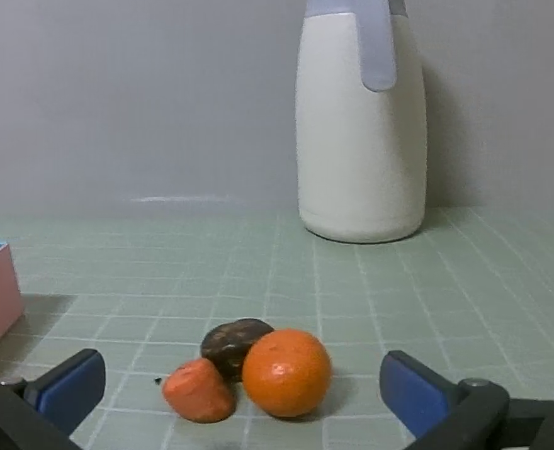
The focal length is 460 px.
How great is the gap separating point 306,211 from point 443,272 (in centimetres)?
15.3

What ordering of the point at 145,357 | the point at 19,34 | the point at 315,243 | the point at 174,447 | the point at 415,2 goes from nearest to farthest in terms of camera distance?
the point at 174,447 < the point at 145,357 < the point at 315,243 < the point at 415,2 < the point at 19,34

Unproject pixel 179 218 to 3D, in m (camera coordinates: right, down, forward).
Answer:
(-0.113, -0.008, 0.540)

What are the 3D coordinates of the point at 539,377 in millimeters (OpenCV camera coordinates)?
(151, 85, 227)

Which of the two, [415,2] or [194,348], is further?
[415,2]

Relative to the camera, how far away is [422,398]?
105 millimetres

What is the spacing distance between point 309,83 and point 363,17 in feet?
0.30

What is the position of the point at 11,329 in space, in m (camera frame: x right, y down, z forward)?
(-0.195, 0.076, 0.300)

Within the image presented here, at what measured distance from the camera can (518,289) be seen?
0.33m

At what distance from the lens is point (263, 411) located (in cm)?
22.2

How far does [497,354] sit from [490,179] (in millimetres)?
343

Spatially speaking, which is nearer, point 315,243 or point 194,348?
point 194,348

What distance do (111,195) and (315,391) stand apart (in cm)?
46.2

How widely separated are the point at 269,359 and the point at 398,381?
98 millimetres

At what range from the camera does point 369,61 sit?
0.34 m

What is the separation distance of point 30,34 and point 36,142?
0.15 m

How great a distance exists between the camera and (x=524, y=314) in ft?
0.97

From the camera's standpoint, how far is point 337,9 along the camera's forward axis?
1.256ft

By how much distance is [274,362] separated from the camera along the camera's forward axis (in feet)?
0.68

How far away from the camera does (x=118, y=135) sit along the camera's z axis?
1.848ft

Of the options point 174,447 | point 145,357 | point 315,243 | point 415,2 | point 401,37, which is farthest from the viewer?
point 415,2

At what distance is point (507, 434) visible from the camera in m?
0.08
